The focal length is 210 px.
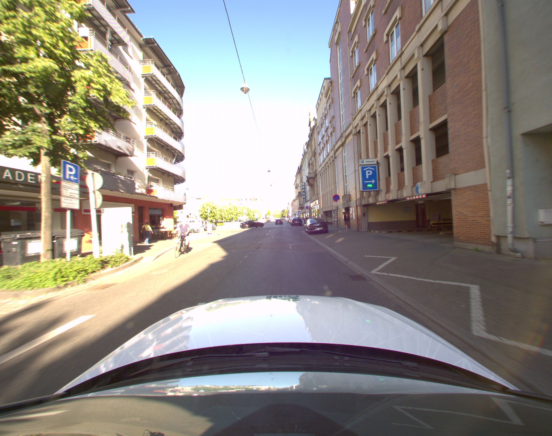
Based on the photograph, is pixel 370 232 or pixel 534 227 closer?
pixel 534 227

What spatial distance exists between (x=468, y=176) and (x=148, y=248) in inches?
667

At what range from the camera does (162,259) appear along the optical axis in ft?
30.7

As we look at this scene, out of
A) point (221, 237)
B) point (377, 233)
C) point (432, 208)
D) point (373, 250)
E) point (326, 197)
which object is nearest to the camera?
point (373, 250)

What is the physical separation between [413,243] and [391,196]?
326 cm

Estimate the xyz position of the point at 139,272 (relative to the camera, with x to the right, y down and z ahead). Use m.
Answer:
(-4.80, 1.89, 7.08)

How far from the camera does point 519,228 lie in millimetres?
5418

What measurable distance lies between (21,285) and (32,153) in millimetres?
4412

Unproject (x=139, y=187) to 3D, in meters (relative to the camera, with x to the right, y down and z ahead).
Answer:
(-12.31, -2.51, 18.15)

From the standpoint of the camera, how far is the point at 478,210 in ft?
22.0

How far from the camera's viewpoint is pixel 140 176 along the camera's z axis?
18.3 metres

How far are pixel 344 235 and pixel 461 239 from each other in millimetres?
8230

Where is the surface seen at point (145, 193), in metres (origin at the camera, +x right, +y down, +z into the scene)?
(-12.12, -2.05, 18.64)

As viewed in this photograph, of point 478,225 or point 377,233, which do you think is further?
point 377,233

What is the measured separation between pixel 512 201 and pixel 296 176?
73.7 metres

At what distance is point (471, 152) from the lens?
6.86m

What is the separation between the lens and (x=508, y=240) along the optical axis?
18.1 feet

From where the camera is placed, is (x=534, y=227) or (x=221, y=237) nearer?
(x=534, y=227)

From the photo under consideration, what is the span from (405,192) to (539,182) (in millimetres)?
4917

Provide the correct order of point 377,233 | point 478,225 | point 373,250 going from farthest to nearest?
point 377,233 > point 373,250 > point 478,225

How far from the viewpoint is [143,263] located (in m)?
8.57

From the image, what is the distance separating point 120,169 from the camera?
1604 cm

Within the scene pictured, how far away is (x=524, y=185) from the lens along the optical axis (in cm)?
537
